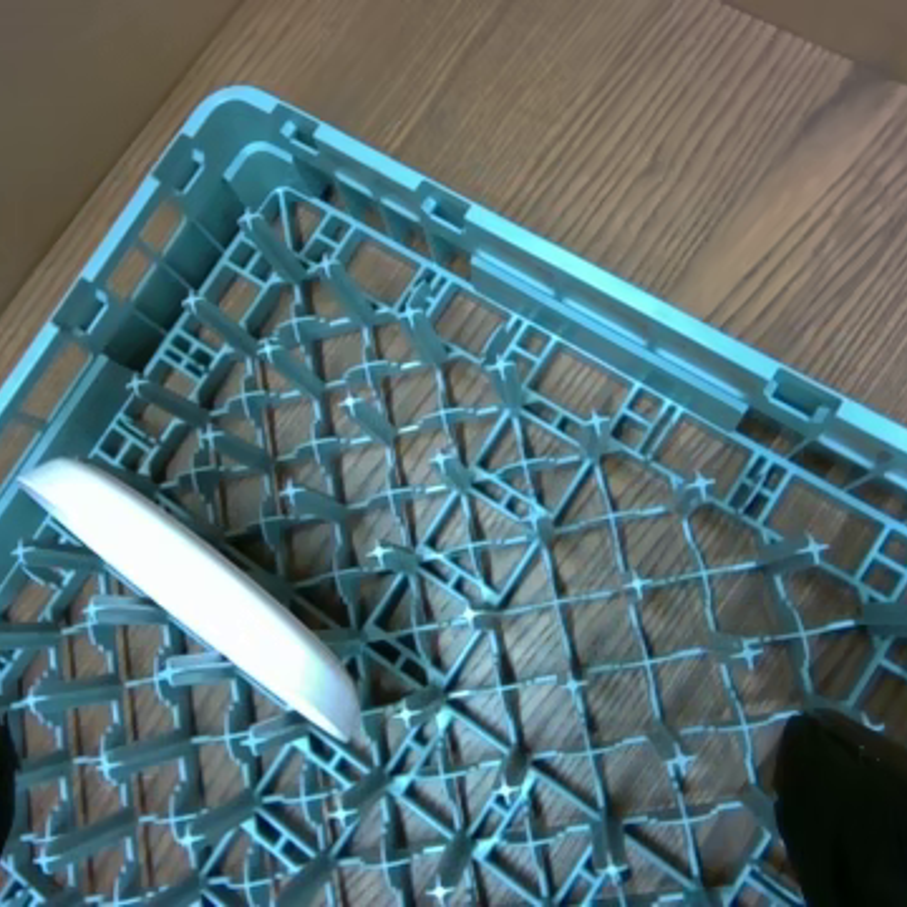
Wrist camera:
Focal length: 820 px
Is the teal plastic tray near 616,545 further left than the gripper is?
No

If the end effector travels 600 mm straight along where it's pointed, does it stop short of the teal plastic tray near 616,545?
No

